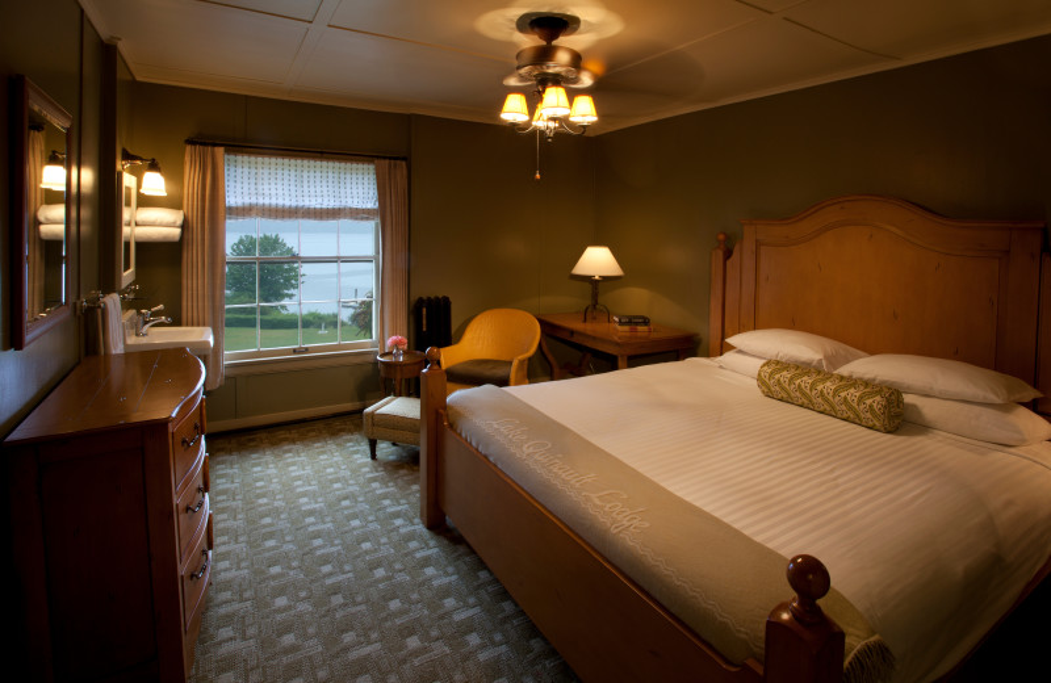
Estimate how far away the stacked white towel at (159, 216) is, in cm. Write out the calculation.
Edges: (136, 216), (183, 218)
Actual size: about 29.1 cm
Size in the image = sqrt((183 - 136)^2 + (218 - 216)^2) = 47 px
Focal length: about 600 px
Distance = focal length * actual size / size in the image = 600 * 29.1 / 47 = 371.5 cm
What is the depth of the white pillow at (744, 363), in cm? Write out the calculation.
Edges: (717, 358), (758, 372)
Actual size: about 25.0 cm
Size in the image = sqrt((758 - 717)^2 + (372 - 358)^2) = 43 px
Distance = focal length * actual size / size in the image = 600 * 25.0 / 43 = 348.8 cm
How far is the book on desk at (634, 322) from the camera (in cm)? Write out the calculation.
Edges: (613, 323), (651, 323)
Actual size: about 28.1 cm
Size in the image = 651 - 613 = 38 px
Distance = focal length * actual size / size in the image = 600 * 28.1 / 38 = 443.7 cm
